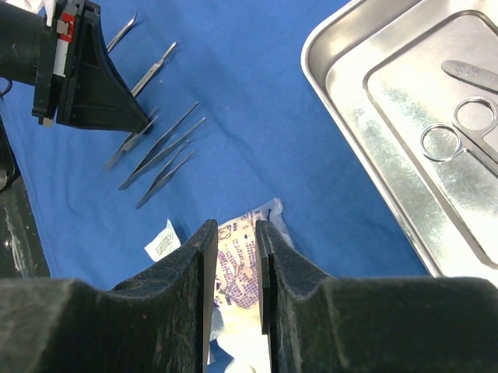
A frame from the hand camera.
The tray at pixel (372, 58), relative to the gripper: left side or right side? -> right
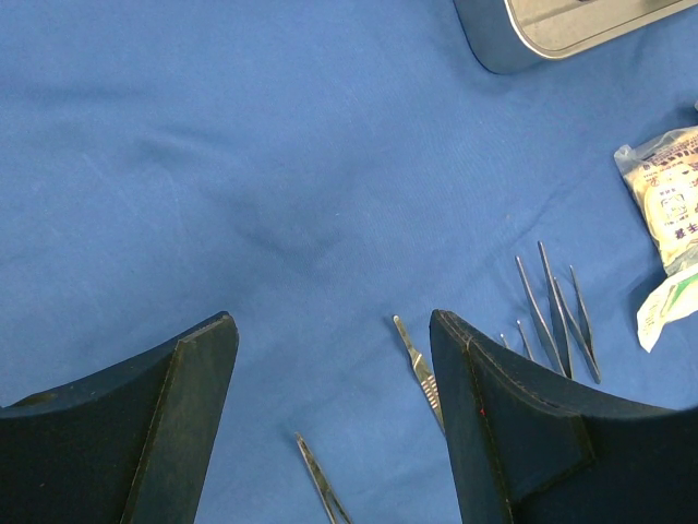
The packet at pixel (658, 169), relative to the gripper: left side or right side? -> right
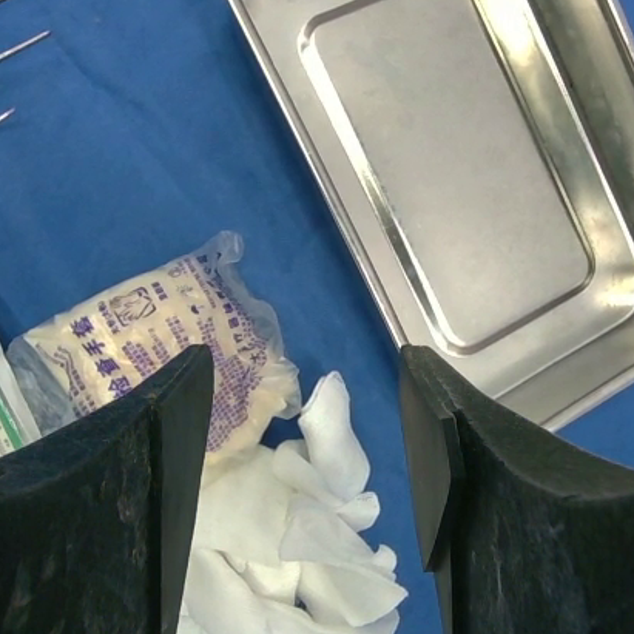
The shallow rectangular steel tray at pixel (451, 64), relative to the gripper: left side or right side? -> right
